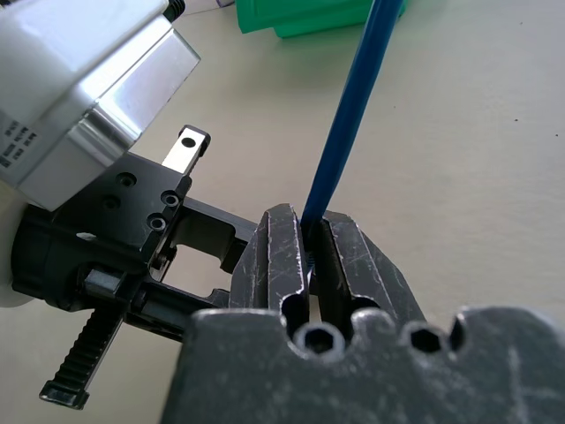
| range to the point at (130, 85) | 7.5cm |
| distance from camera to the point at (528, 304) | 11.7cm |
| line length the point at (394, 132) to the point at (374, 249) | 11.6cm |
